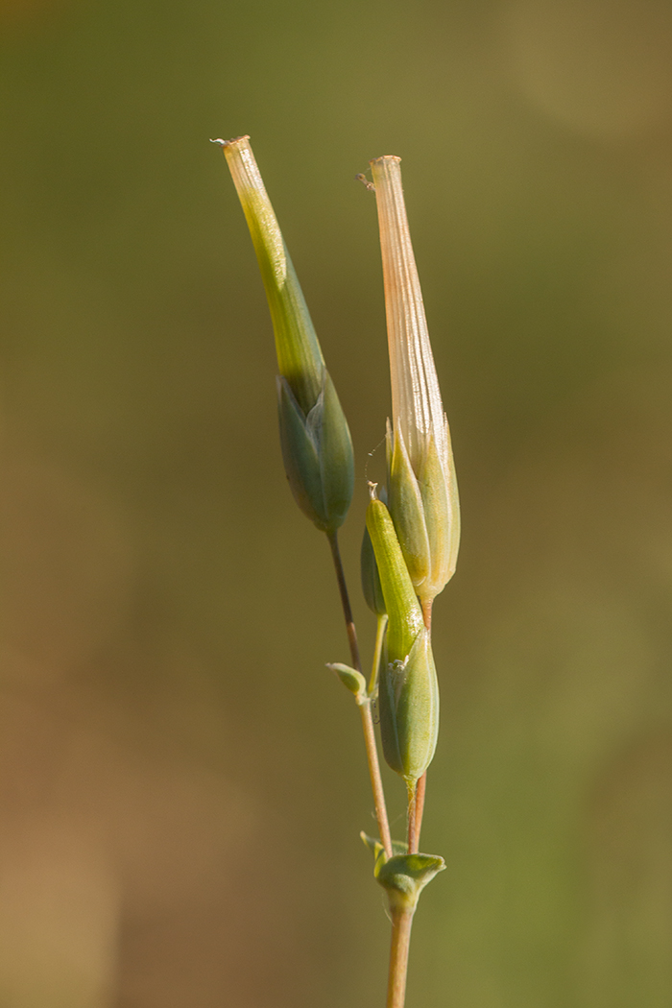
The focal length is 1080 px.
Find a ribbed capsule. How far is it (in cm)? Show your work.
Pixel: (413, 406)
Edges: (386, 156), (431, 600)
Apparent size = √((431 - 386)² + (600 - 156)²) = 446 px
Actual size ≈ 2.7 cm
Depth = focal length × actual size / apparent size = 1080 × 2.7 / 446 = 6.5 cm
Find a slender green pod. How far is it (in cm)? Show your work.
Pixel: (297, 363)
Edges: (242, 136), (335, 529)
Apparent size = √((335 - 242)² + (529 - 136)²) = 404 px
Actual size ≈ 2.4 cm
Depth = focal length × actual size / apparent size = 1080 × 2.4 / 404 = 6.4 cm
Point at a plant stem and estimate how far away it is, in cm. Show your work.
Pixel: (364, 705)
Edges: (333, 532), (391, 855)
Apparent size = √((391 - 333)² + (855 - 532)²) = 328 px
Actual size ≈ 1.9 cm
Depth = focal length × actual size / apparent size = 1080 × 1.9 / 328 = 6.3 cm
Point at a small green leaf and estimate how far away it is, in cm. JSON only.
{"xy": [408, 878], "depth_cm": 6.0}
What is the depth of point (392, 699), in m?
0.06
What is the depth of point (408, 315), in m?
0.07
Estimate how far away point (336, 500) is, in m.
0.07
